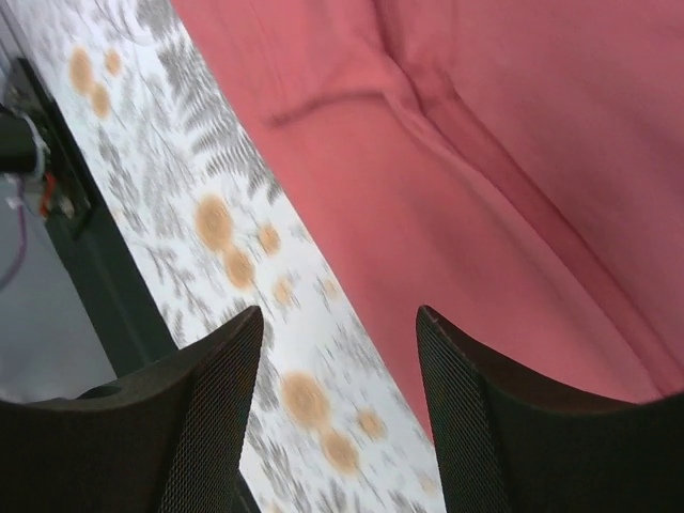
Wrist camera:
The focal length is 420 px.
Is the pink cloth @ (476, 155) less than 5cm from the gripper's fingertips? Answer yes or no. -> No.
